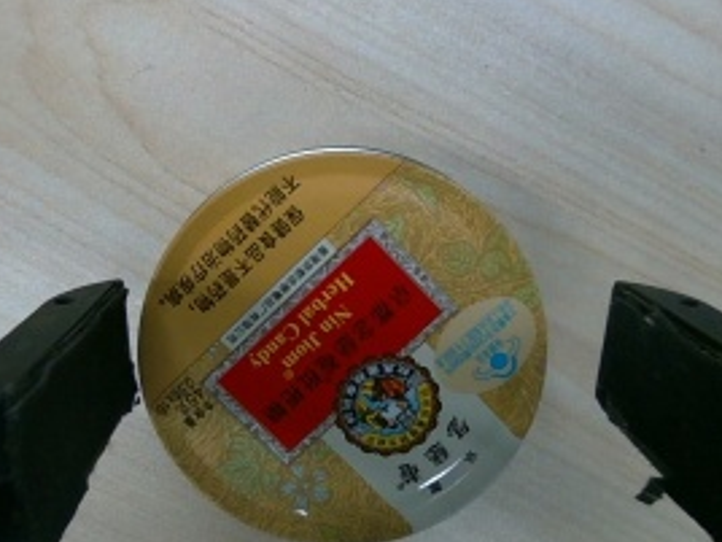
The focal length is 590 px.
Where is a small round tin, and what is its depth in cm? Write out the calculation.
Position in the image: (343, 333)
Edges: (202, 488), (484, 206)
Size in the image = √((484 − 202)² + (488 − 206)²) = 399 px
Physical size ≈ 6.9 cm
Depth = focal length × physical size / size in the image = 590 × 6.9 / 399 = 10.2 cm
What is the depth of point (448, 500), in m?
0.104
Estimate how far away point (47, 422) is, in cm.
6.9
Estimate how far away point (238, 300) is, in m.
0.098
